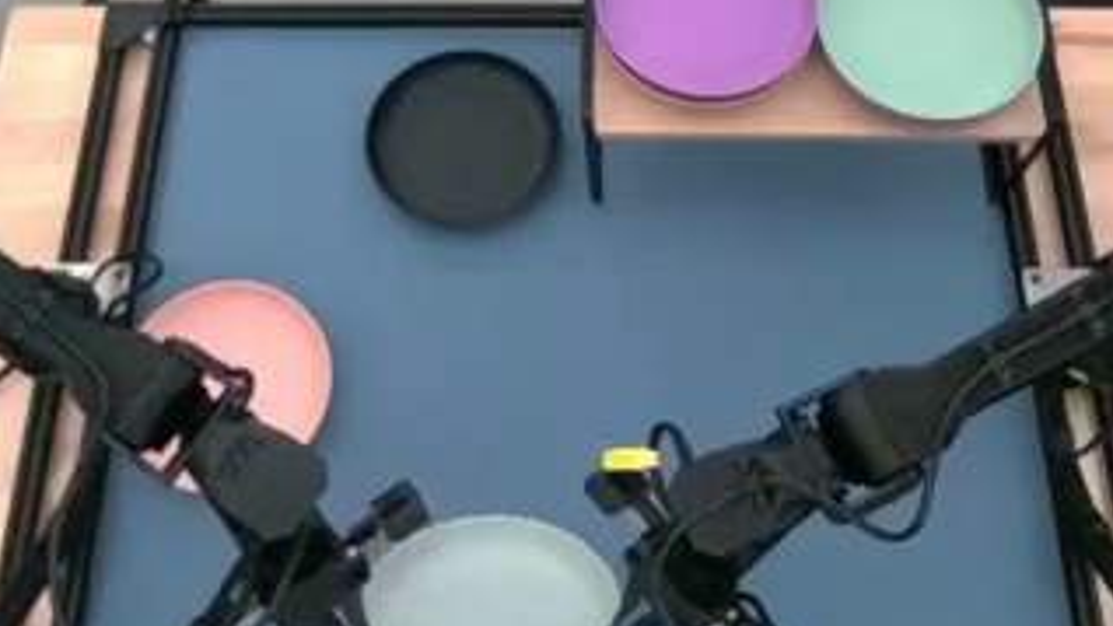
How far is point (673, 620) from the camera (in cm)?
69.6
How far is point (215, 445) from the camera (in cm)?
65.9
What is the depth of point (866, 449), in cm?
69.5
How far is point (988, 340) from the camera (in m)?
0.676
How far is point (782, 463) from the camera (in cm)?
64.9
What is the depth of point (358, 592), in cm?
75.9
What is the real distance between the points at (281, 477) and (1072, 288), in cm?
48.4
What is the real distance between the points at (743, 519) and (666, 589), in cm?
8.0
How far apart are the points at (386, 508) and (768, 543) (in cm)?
25.9
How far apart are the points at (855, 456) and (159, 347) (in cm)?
44.9
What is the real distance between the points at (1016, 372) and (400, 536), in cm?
41.3
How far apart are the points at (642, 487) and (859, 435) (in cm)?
16.3
